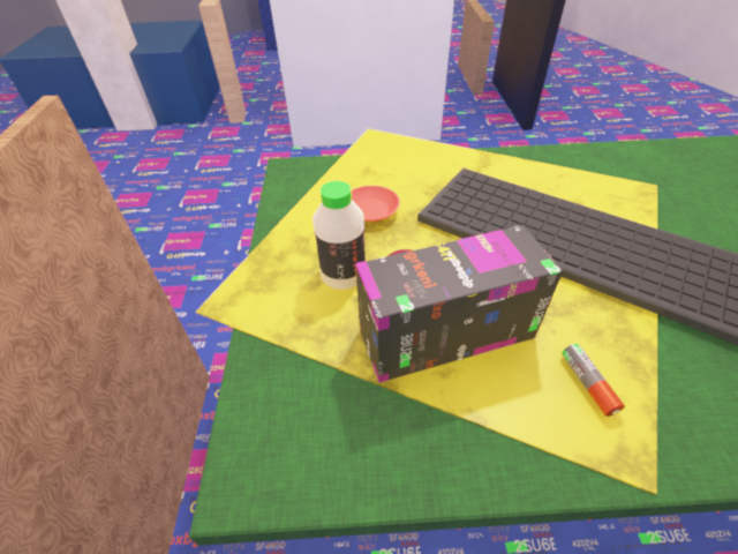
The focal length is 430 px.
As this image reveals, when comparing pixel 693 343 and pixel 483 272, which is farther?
pixel 693 343

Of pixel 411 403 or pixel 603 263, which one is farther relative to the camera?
pixel 603 263

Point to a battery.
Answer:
[593, 380]

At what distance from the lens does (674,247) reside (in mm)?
488

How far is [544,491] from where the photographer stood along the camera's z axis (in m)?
0.331

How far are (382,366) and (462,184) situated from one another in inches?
12.34

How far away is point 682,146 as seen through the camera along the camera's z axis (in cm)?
67.7

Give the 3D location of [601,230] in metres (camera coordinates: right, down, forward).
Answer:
(0.275, -0.055, 0.512)

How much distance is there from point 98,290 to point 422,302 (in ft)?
1.894

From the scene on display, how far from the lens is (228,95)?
80.34 inches

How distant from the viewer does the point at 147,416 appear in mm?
805

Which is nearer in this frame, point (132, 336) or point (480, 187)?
point (480, 187)

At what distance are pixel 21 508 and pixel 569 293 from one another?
674 mm

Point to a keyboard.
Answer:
[601, 249]

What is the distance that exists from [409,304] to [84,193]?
583mm

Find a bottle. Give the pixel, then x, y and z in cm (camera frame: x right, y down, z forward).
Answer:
(339,234), at (-2.9, -4.1, 42.3)

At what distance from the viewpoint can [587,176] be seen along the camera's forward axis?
24.46 inches

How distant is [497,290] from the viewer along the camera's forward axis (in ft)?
1.146

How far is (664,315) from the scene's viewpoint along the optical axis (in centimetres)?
43.7

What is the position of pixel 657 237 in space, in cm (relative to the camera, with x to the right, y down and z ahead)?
(33.5, -4.6, 50.1)

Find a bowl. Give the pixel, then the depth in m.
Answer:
(375, 202), 0.583 m
